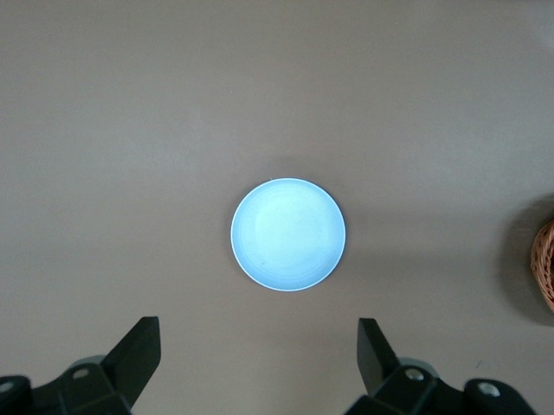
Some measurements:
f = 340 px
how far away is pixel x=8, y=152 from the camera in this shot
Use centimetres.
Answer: In this image, the depth of pixel x=8, y=152 is roughly 60.1 cm.
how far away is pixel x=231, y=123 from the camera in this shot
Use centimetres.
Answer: In this image, the depth of pixel x=231, y=123 is roughly 59.1 cm.
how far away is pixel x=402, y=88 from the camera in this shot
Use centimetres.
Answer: In this image, the depth of pixel x=402, y=88 is roughly 58.2 cm.
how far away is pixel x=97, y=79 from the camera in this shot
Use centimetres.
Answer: In this image, the depth of pixel x=97, y=79 is roughly 58.7 cm.
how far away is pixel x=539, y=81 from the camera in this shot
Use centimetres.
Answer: In this image, the depth of pixel x=539, y=81 is roughly 57.8 cm.
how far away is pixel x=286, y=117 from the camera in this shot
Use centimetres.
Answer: In this image, the depth of pixel x=286, y=117 is roughly 58.9 cm.
